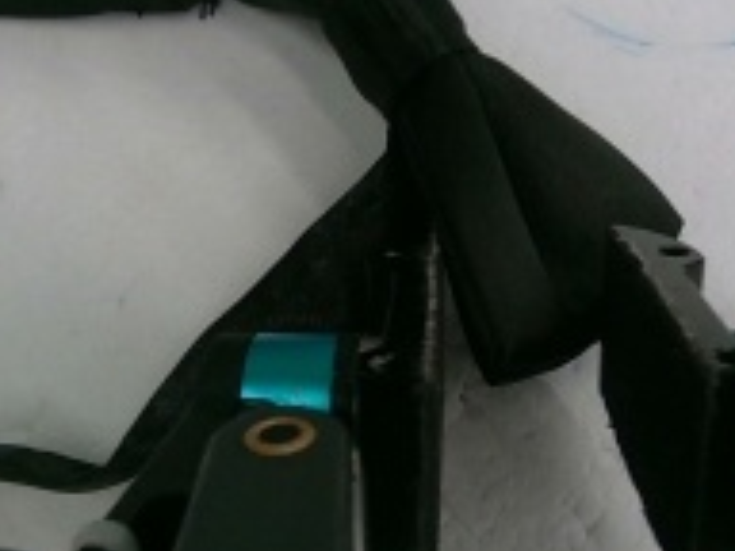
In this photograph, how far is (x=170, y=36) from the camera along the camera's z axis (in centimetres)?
12.6

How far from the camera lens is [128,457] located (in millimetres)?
97

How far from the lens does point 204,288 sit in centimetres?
11.7

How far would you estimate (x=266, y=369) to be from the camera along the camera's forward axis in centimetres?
7.6

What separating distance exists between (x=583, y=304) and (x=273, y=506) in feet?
0.155

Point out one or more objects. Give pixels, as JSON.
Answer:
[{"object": "bow tie", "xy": [503, 193]}]

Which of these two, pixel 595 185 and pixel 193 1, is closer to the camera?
pixel 595 185

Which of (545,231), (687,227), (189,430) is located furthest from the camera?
(687,227)

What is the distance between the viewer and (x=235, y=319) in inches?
4.04

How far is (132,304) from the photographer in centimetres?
11.6

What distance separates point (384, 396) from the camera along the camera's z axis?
0.243 ft

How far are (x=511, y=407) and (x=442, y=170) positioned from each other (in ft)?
0.129

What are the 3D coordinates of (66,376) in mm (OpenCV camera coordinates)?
(-39, 13, 113)

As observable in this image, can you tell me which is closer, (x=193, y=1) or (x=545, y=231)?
(x=545, y=231)

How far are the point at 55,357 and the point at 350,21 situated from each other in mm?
59

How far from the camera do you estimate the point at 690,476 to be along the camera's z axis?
70 millimetres

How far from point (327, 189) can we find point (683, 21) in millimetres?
64

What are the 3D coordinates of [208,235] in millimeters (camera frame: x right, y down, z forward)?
(-22, -6, 119)
